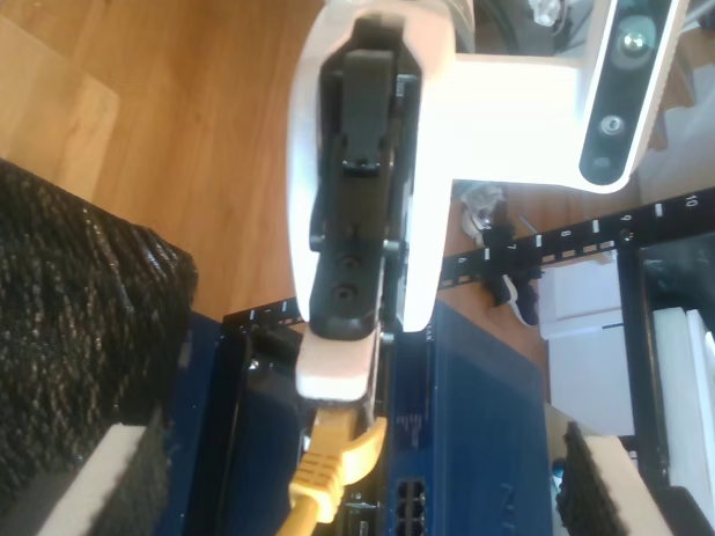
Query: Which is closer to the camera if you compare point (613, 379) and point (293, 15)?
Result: Point (293, 15).
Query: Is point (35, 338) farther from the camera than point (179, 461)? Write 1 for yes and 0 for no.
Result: 0
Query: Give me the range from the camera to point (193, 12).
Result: Approx. 2104 mm.
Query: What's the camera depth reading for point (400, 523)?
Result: Approx. 516 mm.
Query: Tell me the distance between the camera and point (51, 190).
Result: Approx. 557 mm.
